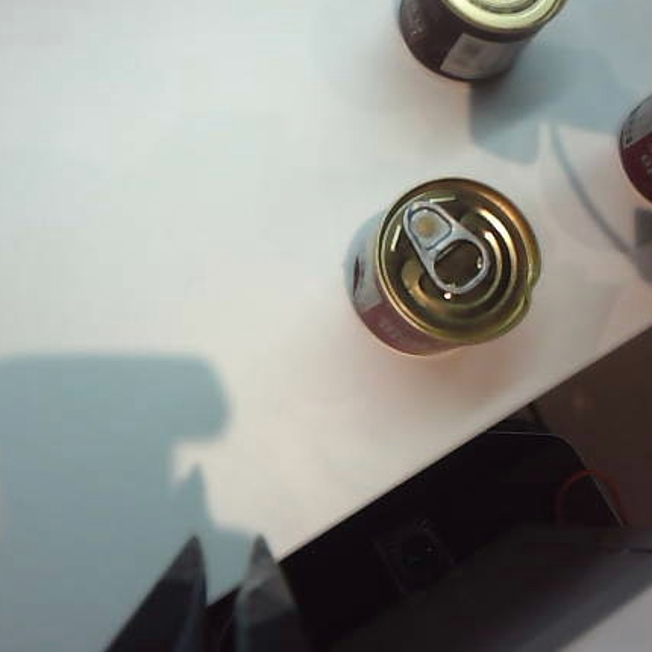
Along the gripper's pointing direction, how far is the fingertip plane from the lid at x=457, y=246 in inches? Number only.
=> 5.3
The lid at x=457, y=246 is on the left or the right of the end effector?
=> right
